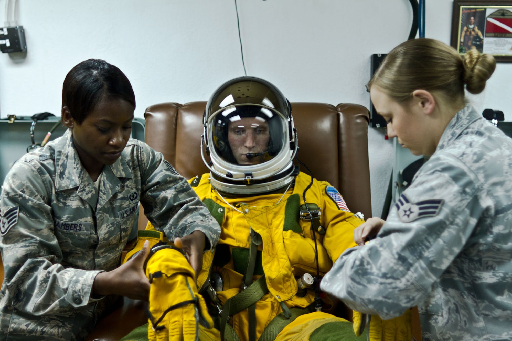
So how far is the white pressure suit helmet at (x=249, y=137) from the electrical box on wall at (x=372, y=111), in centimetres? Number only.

78.7

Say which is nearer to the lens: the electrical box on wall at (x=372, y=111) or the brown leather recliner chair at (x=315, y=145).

brown leather recliner chair

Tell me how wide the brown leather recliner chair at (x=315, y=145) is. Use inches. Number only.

27.1

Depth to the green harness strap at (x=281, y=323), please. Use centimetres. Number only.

148.9

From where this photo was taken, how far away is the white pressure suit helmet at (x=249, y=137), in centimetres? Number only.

168.8

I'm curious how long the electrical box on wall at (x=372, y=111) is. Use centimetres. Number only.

30.7

